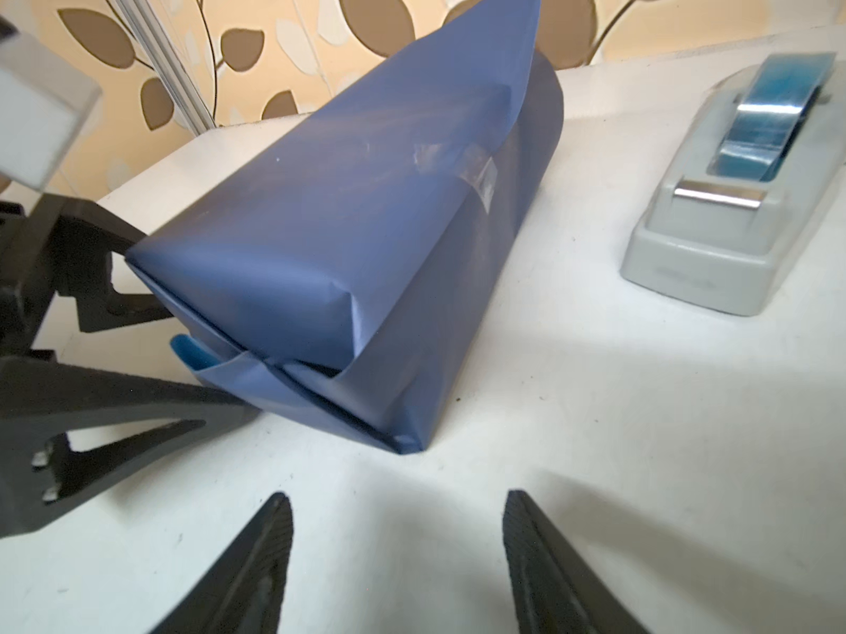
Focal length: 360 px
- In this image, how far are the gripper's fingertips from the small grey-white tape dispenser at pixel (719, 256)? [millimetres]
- 145 millimetres away.
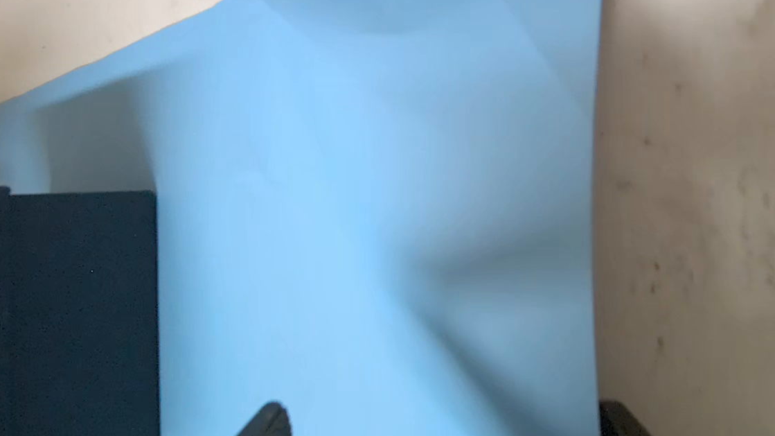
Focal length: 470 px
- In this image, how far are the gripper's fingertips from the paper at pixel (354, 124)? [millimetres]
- 84 millimetres away.
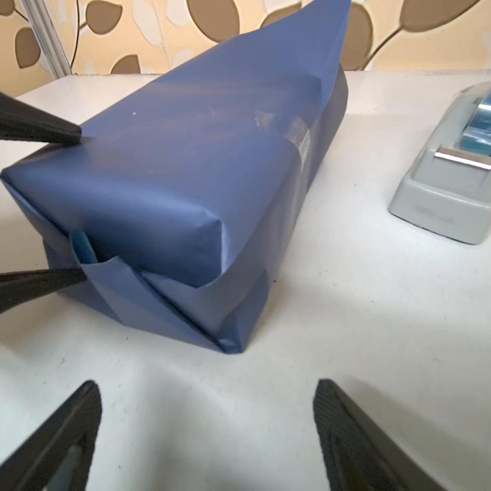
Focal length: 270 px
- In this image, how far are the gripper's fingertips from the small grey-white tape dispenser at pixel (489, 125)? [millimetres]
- 217 millimetres away.
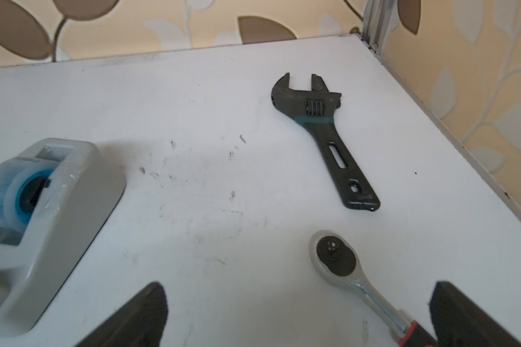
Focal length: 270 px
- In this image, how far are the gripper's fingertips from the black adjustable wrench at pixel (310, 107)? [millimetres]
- 231 millimetres away.
